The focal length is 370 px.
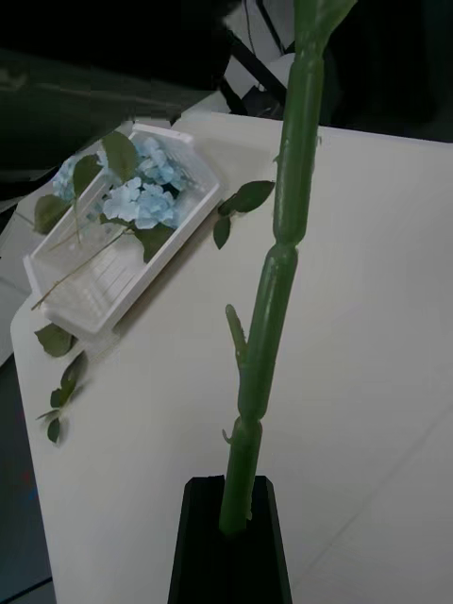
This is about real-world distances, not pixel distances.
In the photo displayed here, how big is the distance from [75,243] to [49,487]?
46.5cm

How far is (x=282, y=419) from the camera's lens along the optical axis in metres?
0.391

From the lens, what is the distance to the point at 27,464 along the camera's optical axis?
6.391 feet

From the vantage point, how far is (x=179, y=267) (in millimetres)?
634

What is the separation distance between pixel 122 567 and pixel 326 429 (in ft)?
0.929

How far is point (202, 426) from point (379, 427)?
0.204 metres

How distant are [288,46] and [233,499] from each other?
9.505 feet

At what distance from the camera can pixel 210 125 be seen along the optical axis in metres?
0.831

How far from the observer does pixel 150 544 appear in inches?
16.11

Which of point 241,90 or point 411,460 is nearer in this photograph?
point 411,460

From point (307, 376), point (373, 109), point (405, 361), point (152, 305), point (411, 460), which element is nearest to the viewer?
point (411, 460)

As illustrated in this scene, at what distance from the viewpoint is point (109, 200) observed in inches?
24.96

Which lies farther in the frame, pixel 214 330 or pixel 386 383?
pixel 214 330

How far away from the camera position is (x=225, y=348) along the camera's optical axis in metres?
0.485

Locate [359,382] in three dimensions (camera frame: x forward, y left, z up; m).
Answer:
(0.363, -0.135, -0.078)

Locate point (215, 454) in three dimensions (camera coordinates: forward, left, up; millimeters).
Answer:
(417, 7, -170)

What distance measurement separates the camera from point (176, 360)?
528mm

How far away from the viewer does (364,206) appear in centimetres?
46.6

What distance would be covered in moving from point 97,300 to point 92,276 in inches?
3.43

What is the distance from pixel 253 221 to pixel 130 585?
1.623 feet

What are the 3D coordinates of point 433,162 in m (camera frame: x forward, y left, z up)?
(0.436, -0.252, 0.167)

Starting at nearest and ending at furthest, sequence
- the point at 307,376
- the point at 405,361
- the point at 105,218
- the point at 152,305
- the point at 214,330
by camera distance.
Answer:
the point at 405,361, the point at 307,376, the point at 214,330, the point at 152,305, the point at 105,218

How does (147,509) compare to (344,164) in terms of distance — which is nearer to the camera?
(147,509)
